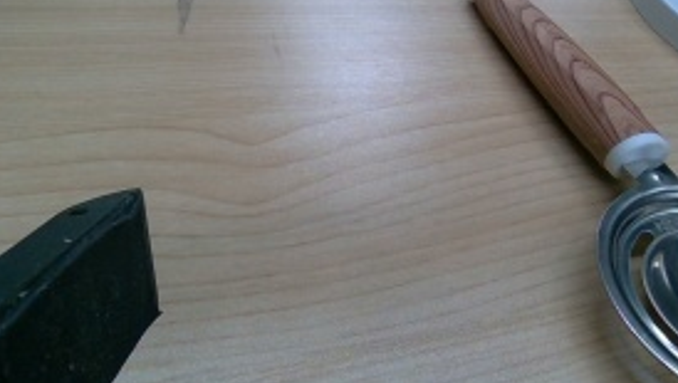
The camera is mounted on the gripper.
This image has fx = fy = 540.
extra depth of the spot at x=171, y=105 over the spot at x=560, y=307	45 mm
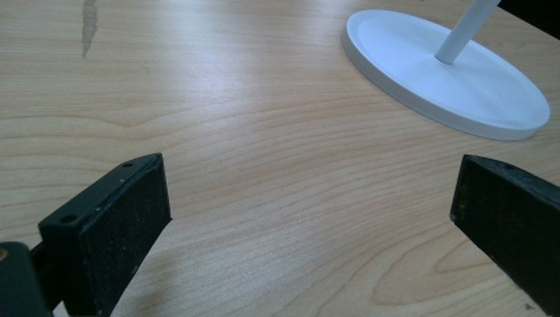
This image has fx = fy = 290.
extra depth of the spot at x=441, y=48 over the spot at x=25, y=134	150 mm
